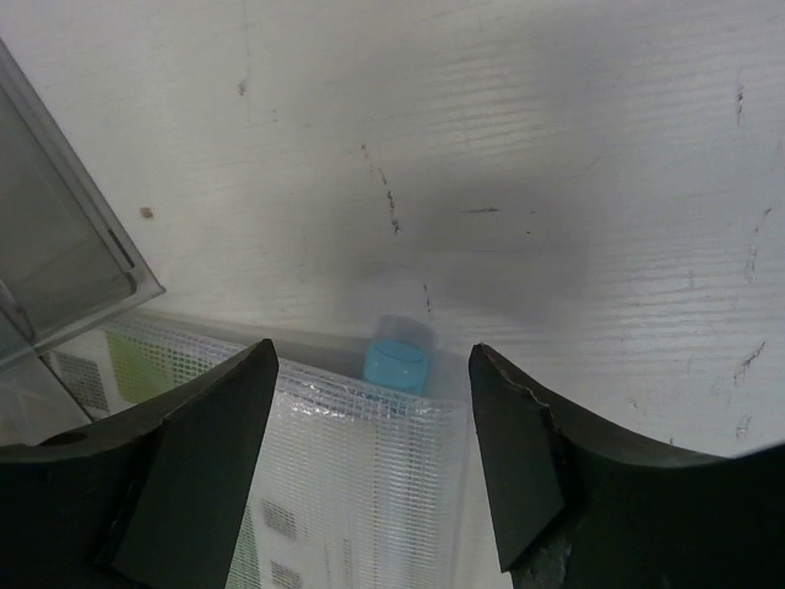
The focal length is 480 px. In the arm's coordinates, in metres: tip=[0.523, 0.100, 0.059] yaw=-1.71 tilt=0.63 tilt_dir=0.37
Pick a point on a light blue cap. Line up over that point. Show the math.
Light blue cap: pixel (396, 365)
Spot straight below the gripper: (408, 314)
Offset right in the image ≈ 0.000 m
Offset up in the image ≈ -0.015 m
Image right, in the arm's axes = (cos(yaw), sin(yaw)) = (cos(-1.71), sin(-1.71)) = (-0.139, -0.990)
Image up, in the arm's axes = (-sin(yaw), cos(yaw)) = (0.990, -0.139)
Move = offset right · image right + offset up · image up = 0.000 · (-0.139, -0.990) + (-0.015) · (0.990, -0.139) = (-0.015, 0.002) m
Goal = tip + move = (0.523, 0.100) + (-0.015, 0.002) = (0.508, 0.102) m
Length of the move = √((-0.015)² + 0.002²) = 0.015 m
Lined up already (within 0.02 m)? 0.015 < 0.02, so yes
